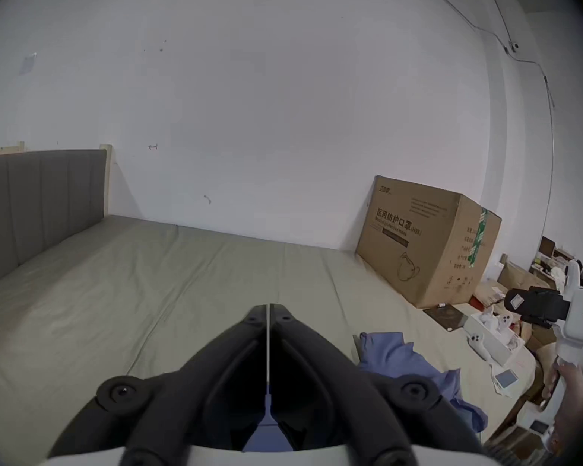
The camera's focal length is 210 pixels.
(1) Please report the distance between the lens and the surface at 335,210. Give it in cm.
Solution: I'd estimate 120.7 cm.
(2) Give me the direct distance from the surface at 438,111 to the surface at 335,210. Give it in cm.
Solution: Approximately 110.9 cm.
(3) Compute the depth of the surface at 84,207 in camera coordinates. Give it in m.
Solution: 0.634 m or so.
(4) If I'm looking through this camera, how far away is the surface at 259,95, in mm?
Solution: 901 mm or so.
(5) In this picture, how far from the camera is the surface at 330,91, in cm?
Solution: Around 97.1 cm.
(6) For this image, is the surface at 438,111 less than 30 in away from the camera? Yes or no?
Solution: no
